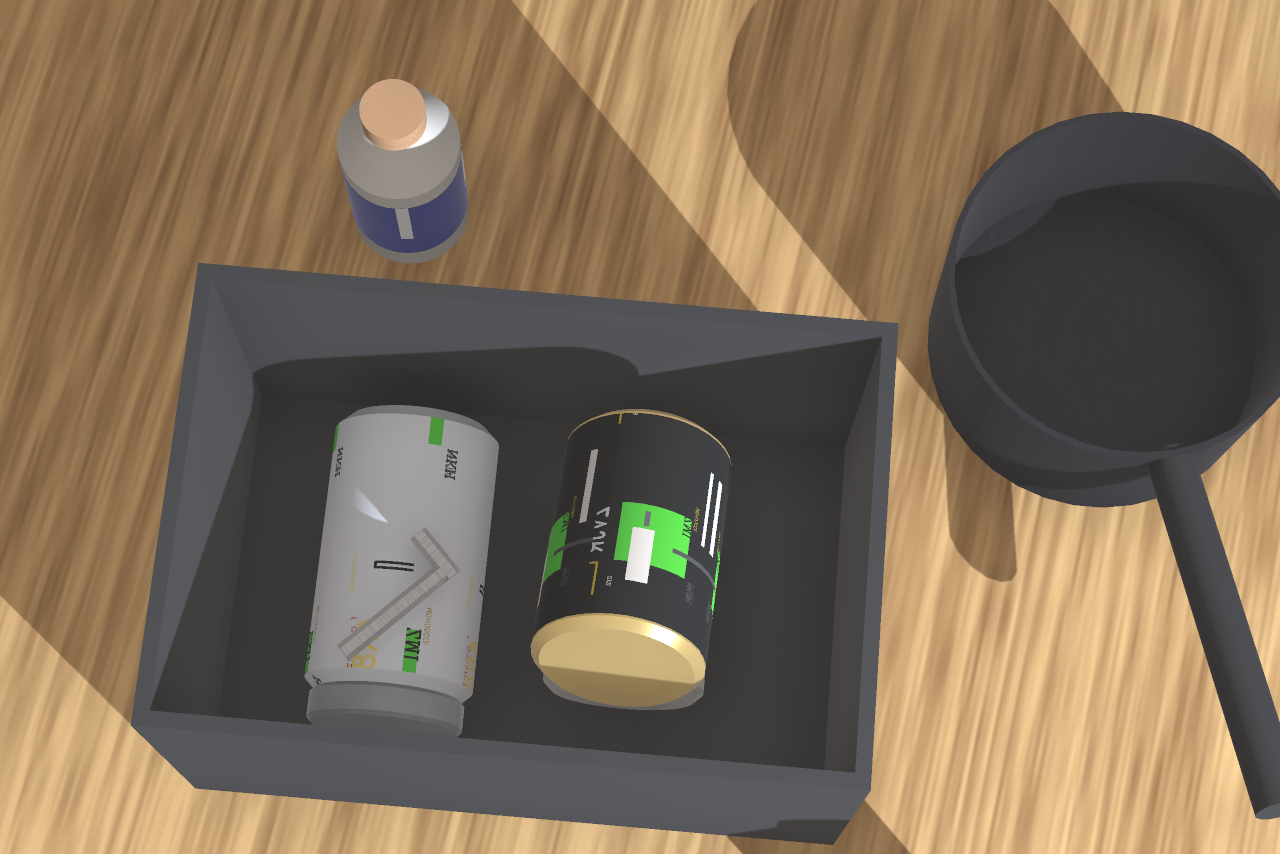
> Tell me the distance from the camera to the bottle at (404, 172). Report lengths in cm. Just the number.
116.1
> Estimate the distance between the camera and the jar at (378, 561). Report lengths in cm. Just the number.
112.7
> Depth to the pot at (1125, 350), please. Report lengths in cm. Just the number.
124.1
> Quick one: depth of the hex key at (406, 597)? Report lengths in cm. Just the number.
111.6
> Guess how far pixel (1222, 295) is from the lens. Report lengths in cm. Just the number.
125.0
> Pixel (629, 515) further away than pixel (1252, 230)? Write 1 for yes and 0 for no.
0
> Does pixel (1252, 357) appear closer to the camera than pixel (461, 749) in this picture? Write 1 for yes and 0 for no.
0
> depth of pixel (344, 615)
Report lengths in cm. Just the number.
112.4
